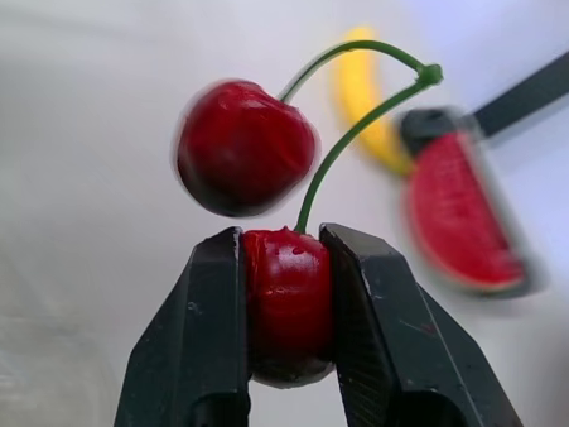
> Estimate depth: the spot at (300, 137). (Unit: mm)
93
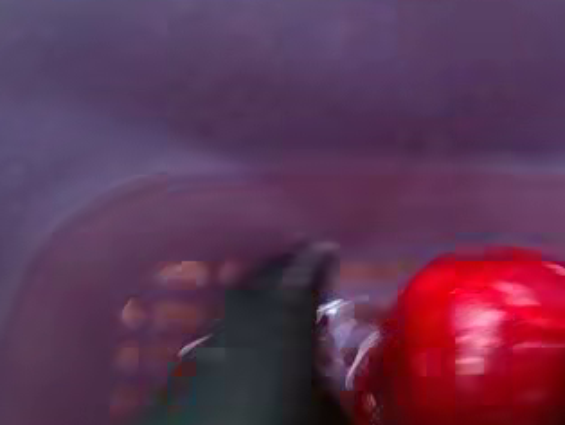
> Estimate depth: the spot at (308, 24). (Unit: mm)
88
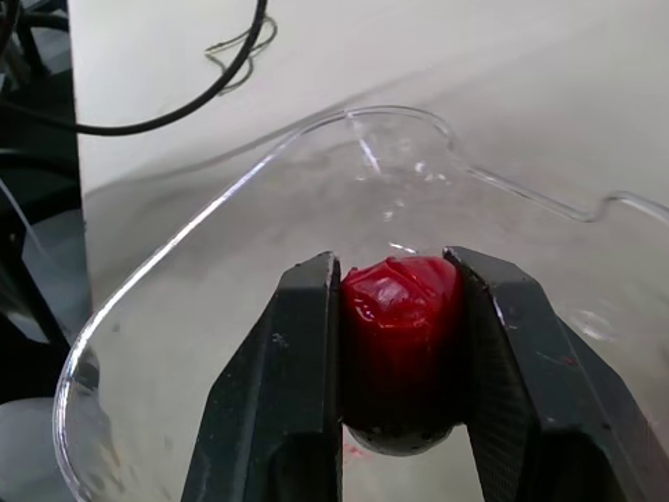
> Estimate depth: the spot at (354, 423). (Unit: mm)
84
